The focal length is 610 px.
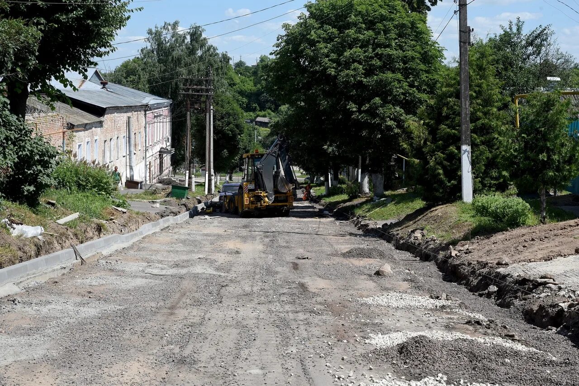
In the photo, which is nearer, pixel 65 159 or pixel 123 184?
pixel 65 159

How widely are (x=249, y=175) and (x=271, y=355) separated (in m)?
22.4

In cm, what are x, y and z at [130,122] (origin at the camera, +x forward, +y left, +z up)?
(4203, 1095, 486)

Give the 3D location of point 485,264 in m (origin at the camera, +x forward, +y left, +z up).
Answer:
(11.30, -3.62, -1.31)

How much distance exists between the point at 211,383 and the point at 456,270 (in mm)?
7651

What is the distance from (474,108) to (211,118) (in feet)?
91.8

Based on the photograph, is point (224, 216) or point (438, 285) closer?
point (438, 285)

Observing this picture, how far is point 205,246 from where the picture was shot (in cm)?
1582

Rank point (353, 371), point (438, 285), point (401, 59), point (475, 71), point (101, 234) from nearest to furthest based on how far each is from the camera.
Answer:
point (353, 371) → point (438, 285) → point (101, 234) → point (475, 71) → point (401, 59)

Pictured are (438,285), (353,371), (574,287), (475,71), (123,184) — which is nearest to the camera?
(353,371)

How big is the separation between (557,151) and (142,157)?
3918 cm

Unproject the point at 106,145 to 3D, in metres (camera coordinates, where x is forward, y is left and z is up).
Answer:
(35.94, 10.77, 2.77)

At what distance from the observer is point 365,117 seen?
26.7 m

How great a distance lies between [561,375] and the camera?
19.0 feet

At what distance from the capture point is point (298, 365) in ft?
19.8

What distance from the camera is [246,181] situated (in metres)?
28.3

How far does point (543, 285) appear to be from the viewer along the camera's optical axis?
9.15 metres

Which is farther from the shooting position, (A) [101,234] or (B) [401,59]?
(B) [401,59]

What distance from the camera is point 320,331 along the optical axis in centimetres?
735

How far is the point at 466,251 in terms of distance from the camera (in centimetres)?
1295

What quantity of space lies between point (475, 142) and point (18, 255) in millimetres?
14079

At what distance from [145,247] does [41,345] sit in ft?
28.3

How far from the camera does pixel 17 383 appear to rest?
529cm
